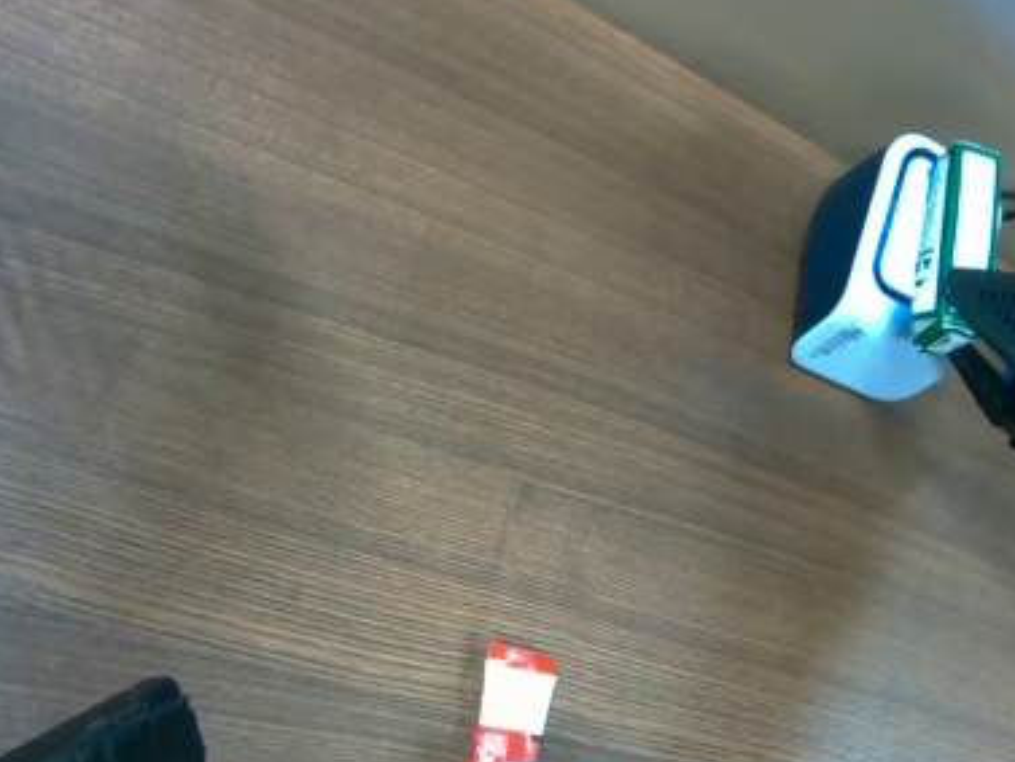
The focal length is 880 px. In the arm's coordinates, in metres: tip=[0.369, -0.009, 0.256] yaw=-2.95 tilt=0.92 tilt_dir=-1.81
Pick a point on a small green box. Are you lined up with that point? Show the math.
Small green box: at (962, 219)
Spot straight below the gripper: (278, 727)
Offset right in the picture ≈ 0.284 m
Offset up in the picture ≈ 0.250 m
Picture right, in the arm's axes = (cos(yaw), sin(yaw)) = (cos(-2.95), sin(-2.95)) = (-0.982, -0.190)
Picture up, in the arm's axes = (-sin(yaw), cos(yaw)) = (0.190, -0.982)
Move = offset right × picture right + offset up × picture up = 0.284 × (-0.982, -0.190) + 0.250 × (0.190, -0.982) = (-0.231, -0.299) m
Goal = tip + move = (0.369, -0.009) + (-0.231, -0.299) = (0.138, -0.308) m
Length of the move = √((-0.231)² + (-0.299)²) = 0.378 m
Lined up (within 0.02 m)? 0.378 ≥ 0.02, so no
